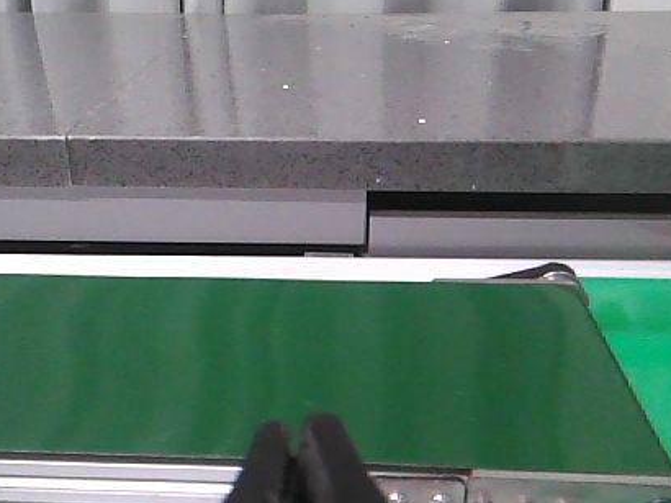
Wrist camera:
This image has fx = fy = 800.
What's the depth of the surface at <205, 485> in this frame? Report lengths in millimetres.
297 mm
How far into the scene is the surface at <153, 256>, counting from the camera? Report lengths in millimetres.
626 mm
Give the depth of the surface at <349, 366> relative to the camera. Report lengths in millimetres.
354 mm
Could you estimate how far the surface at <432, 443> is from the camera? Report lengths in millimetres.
306 mm
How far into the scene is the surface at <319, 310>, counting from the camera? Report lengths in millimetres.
399 mm
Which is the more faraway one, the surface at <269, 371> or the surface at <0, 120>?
the surface at <0, 120>
